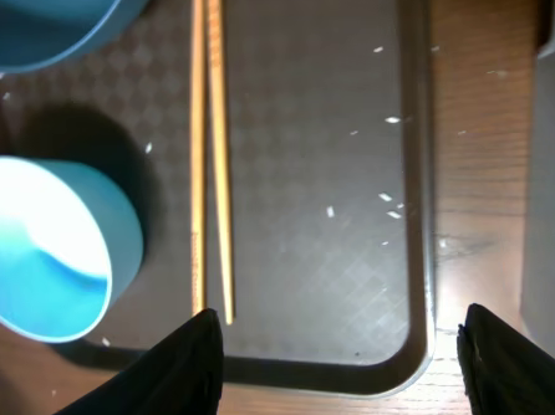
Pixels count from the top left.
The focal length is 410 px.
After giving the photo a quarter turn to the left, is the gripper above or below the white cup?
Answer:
above
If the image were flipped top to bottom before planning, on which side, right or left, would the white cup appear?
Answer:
left
